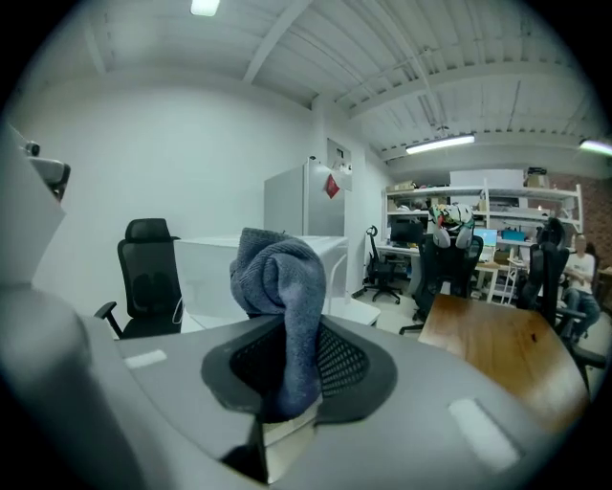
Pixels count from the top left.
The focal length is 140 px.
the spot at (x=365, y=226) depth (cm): 210
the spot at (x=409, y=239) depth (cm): 229
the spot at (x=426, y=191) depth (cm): 215
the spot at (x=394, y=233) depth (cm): 252
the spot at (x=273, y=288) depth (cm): 10
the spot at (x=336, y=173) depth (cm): 111
